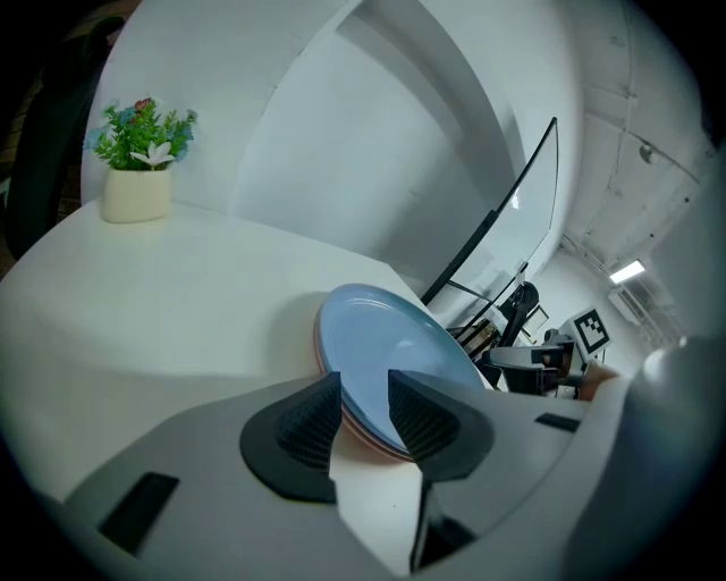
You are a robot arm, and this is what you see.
Q1. I'm trying to figure out how much farther back pixel x=477, y=343 is than pixel x=224, y=220. Any idea? Roughly is fine. Tell me briefly.
A1. How much farther pixel x=477, y=343 is than pixel x=224, y=220 from the camera: 198 cm.

Q2. Please compute the straight-line distance between pixel x=338, y=260 and pixel x=224, y=220. Roughly is fine. Tell me briefly.
A2. Taking depth into account, pixel x=338, y=260 and pixel x=224, y=220 are 27 cm apart.

Q3. Could you tell me how far apart pixel x=481, y=237 and pixel x=477, y=343 really are? Roughly is fine. Tell me briefly.
A3. The direct distance between pixel x=481, y=237 and pixel x=477, y=343 works out to 230 cm.

Q4. From where this photo was taken, how far away is pixel x=512, y=281? Roughly is fine. Tell me briefly.
A4. Looking through the camera, pixel x=512, y=281 is about 131 cm away.

Q5. Pixel x=456, y=310 is how far from the camera? Roughly is fine. Tell me briefly.
A5. Seen from the camera, pixel x=456, y=310 lies at a depth of 196 cm.

Q6. Distance from pixel x=494, y=217 to pixel x=456, y=310? Roughly is fine. Tell me briefly.
A6. The vector from pixel x=456, y=310 to pixel x=494, y=217 has a length of 165 cm.

